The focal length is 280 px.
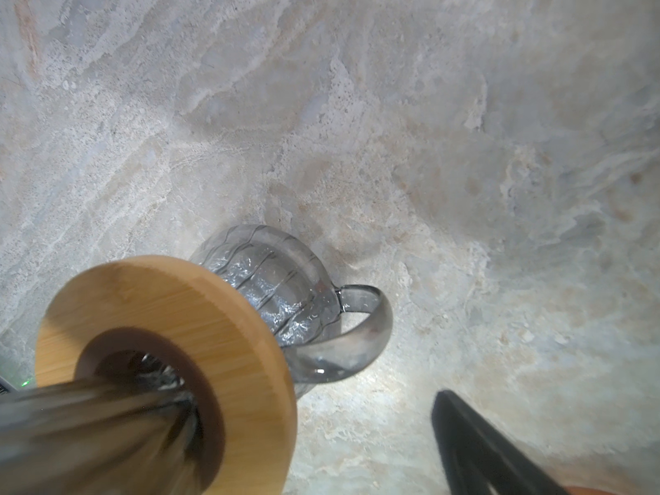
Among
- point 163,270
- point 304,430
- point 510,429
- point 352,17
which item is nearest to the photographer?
point 163,270

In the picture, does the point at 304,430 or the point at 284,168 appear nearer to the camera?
the point at 284,168

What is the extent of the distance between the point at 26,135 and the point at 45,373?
22.6cm

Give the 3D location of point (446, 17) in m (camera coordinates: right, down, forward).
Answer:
(0.060, -0.112, 0.150)

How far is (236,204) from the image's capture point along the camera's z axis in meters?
0.185

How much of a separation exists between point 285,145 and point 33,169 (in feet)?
0.726

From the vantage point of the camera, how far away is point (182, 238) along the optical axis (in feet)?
0.643

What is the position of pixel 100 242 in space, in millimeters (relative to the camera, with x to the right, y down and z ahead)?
(-187, -4, 208)

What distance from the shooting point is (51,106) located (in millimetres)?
196

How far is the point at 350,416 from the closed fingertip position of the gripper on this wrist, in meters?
0.122

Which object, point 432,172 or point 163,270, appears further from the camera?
point 432,172

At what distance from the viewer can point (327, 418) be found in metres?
0.200

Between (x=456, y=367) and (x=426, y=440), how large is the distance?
0.176 feet

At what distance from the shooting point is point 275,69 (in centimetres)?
16.7

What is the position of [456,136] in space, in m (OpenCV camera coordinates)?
(0.068, -0.057, 0.159)

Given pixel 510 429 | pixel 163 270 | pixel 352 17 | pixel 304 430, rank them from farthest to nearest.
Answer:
pixel 304 430 > pixel 510 429 > pixel 352 17 > pixel 163 270

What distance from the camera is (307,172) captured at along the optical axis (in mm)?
174

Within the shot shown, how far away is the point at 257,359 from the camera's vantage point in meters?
0.078

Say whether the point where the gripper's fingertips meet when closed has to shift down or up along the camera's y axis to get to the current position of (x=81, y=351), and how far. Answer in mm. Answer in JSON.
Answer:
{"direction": "up", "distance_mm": 17}

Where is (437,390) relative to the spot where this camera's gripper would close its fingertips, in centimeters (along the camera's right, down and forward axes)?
(7.7, 3.5, 9.0)

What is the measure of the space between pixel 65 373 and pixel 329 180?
14.8 cm

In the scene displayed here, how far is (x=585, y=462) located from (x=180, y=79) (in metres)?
0.334

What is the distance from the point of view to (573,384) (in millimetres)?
171

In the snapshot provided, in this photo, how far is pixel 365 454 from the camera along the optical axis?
200mm

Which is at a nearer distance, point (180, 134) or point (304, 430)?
point (180, 134)

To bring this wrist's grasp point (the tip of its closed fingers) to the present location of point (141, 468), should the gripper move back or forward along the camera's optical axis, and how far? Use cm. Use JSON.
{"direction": "back", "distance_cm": 3.4}

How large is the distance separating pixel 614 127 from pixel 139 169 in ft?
0.925
